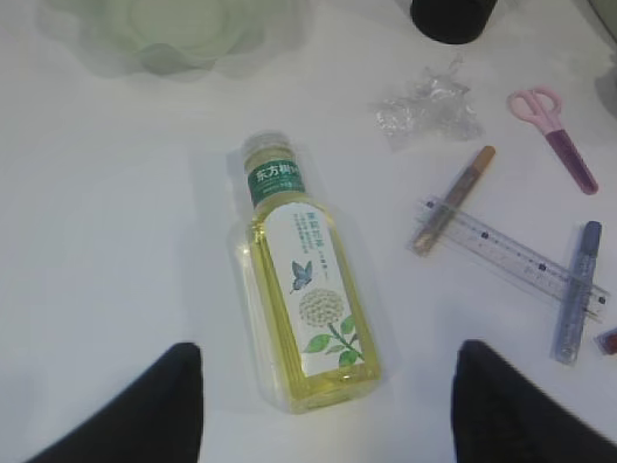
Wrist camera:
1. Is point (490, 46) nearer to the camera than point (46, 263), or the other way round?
point (46, 263)
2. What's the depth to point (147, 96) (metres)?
approx. 0.505 m
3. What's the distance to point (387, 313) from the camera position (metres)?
approx. 0.430 m
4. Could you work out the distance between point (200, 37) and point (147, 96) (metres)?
approx. 0.083 m
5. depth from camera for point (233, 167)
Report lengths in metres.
approx. 0.478 m
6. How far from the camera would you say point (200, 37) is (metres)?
approx. 0.543 m
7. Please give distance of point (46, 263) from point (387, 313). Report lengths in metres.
approx. 0.251 m
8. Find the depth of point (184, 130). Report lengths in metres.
approx. 0.491 m
